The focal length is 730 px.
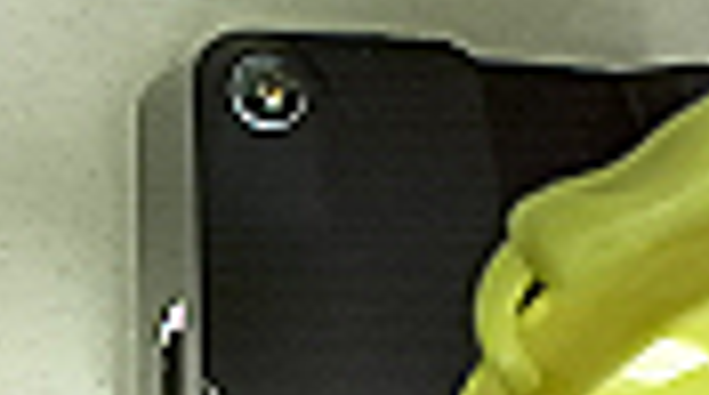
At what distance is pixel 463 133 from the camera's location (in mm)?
558

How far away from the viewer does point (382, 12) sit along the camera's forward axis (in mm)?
910

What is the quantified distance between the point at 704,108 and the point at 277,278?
0.35 m

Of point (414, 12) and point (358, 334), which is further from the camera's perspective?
point (414, 12)

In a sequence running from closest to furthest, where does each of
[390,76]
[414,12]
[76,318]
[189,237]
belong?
[189,237]
[390,76]
[76,318]
[414,12]

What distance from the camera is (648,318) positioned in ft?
0.46

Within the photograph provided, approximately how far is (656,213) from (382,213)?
1.236 feet

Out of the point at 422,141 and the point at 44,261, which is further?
the point at 44,261

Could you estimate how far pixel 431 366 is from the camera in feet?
1.64

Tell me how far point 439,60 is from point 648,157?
0.42 m

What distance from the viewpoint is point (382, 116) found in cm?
54.3

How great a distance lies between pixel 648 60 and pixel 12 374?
88.8 centimetres

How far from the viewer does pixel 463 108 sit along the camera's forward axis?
564mm

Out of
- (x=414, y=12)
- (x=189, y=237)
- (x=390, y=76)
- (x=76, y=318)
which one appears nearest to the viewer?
(x=189, y=237)

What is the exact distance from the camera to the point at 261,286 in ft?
1.56

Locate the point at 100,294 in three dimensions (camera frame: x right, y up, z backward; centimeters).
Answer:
(-25.5, -9.7, -71.3)

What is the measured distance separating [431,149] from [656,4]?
0.68 m

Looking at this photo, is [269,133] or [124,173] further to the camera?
[124,173]

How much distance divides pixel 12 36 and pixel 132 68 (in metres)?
0.13

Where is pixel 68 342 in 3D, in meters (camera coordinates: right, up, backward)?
(-0.281, -0.143, -0.693)

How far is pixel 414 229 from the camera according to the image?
52.5 cm

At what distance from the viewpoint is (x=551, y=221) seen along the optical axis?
0.15m

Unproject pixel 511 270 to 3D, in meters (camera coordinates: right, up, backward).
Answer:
(0.032, -0.015, -0.154)
